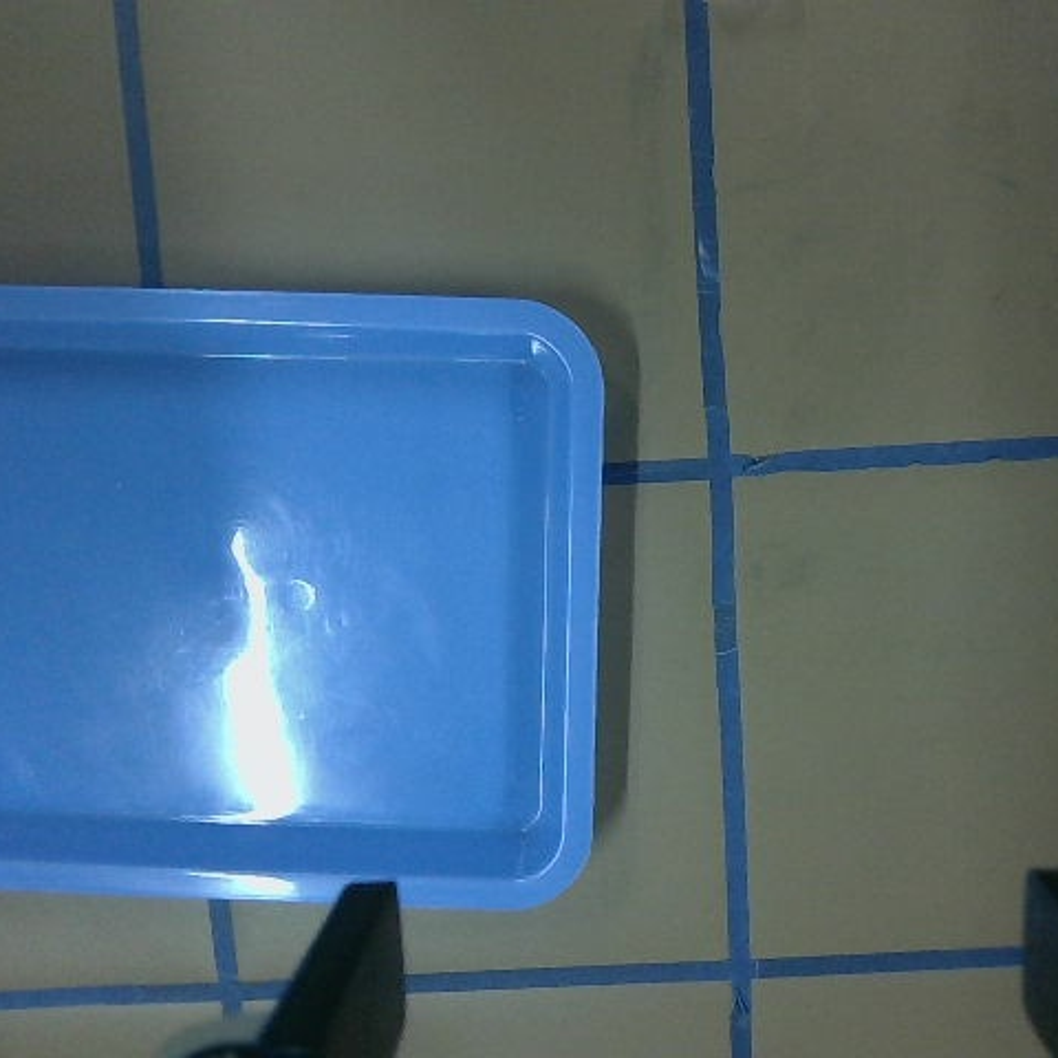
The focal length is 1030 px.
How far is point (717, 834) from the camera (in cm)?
47.9
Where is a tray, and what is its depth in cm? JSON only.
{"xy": [261, 556], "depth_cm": 46.6}
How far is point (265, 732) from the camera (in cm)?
47.7
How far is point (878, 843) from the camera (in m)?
0.479
